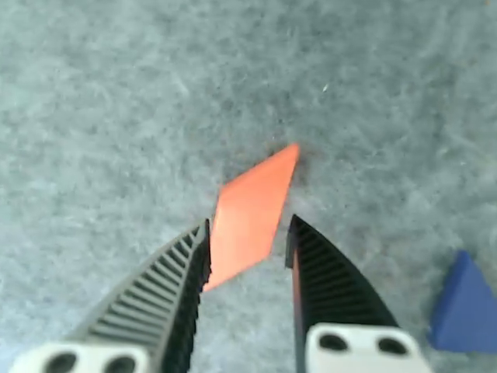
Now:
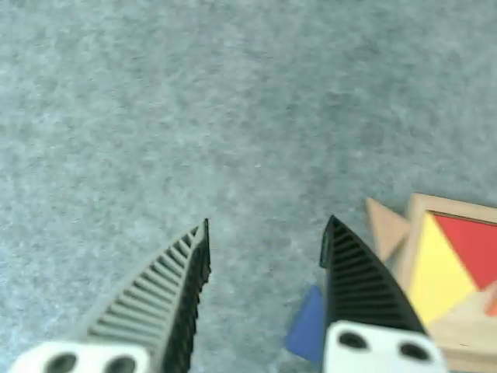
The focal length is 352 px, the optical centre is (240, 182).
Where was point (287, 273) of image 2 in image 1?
[413, 242]
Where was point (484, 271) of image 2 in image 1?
out of view
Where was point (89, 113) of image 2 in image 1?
[27, 100]
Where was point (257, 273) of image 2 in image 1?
[366, 254]
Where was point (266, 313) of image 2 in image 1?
[393, 304]
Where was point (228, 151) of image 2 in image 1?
[264, 85]
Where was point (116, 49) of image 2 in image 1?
out of view
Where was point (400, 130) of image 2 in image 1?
out of view
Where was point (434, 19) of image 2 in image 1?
out of view
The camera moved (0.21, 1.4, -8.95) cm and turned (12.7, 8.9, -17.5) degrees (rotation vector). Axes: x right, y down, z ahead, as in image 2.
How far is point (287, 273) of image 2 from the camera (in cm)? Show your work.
Match in image 1: (413, 242)
Lens distortion: small
With the camera's turn undone = (413, 242) rotated by (-12.7, -8.9, 17.5) degrees = (323, 363)
Parallax in y = 363 − 273 = 90 px
Pixels from centre = 363 − 182 = 181 px
Depth = (focal length × move down − pixels from centre × move ahead) / parallax = (352 × 1.4 − 181 × (-8.95)) / 90 = (492.8 − (-1619.95)) / 90 = 2112.75 / 90 = 23.5 cm
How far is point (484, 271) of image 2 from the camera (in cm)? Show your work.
Match in image 1: out of view, so can't triangulate
Estimated depth ≈ 23.7 cm
